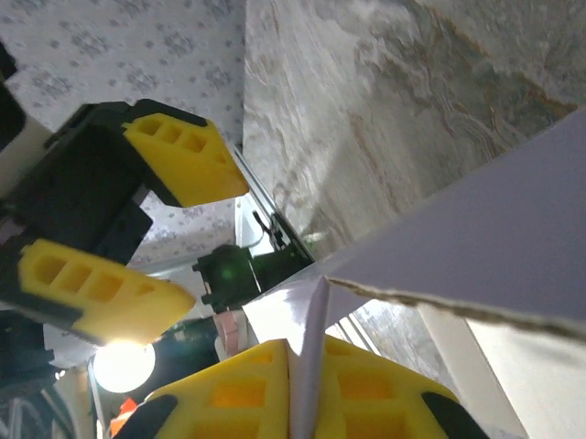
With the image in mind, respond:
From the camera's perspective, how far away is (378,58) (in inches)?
12.11

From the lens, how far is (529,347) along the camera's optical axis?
22.9 centimetres

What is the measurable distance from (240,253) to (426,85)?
32.7cm

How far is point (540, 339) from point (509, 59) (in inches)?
6.78

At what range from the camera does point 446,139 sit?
0.260 metres

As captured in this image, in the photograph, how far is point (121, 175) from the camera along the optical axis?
7.67 inches

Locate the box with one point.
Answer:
(513, 219)

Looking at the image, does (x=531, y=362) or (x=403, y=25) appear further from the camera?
(x=403, y=25)

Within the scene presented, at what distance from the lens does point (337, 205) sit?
0.419 meters

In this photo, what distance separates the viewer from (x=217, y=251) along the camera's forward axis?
49.8cm

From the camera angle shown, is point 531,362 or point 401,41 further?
point 401,41

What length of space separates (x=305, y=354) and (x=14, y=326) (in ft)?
1.582

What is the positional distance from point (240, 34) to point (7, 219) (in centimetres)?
55.2

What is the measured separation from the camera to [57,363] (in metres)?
0.419

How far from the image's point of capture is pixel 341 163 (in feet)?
1.289

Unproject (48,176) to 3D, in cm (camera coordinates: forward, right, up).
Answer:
(15.9, -11.0, 2.0)

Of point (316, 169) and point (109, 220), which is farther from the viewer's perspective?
point (316, 169)

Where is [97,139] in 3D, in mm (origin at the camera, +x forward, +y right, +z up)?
(179, -99, 41)
